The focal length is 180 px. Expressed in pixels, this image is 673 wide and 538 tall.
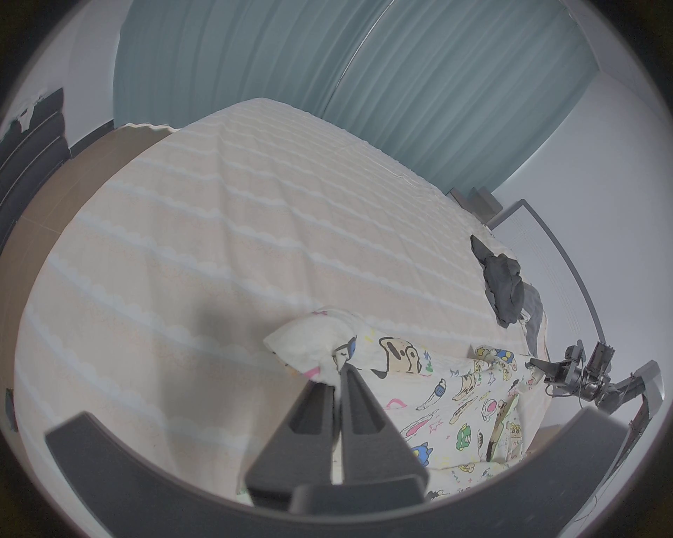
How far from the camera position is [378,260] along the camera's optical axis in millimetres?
328

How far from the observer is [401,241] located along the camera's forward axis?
41.3 cm

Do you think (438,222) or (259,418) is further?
(438,222)

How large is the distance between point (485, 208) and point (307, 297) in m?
1.906

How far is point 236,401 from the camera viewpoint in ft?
0.413

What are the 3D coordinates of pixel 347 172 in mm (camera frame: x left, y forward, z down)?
(-34, 494, -283)

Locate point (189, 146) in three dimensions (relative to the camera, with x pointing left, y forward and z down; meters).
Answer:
(0.304, 0.266, -0.253)

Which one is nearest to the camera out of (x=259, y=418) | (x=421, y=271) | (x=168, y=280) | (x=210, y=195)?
(x=259, y=418)

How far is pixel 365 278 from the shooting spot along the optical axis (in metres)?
0.287

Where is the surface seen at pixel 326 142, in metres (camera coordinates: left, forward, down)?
(0.035, 0.575, -0.457)

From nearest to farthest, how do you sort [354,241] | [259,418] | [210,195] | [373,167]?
[259,418] → [210,195] → [354,241] → [373,167]

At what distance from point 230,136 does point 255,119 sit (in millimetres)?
197

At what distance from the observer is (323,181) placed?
395 mm

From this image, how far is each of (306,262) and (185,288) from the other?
0.500 feet

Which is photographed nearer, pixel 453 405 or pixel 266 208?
pixel 453 405

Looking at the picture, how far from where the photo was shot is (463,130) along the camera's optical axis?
94.0cm

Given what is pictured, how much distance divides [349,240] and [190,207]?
257mm

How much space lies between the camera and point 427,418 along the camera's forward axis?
14.4 cm

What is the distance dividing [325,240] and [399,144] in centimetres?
123.1

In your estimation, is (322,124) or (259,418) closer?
(259,418)

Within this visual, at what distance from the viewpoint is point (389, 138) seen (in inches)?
41.27

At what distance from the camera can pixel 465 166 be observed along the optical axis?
1.202 metres

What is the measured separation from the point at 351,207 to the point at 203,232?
0.291m
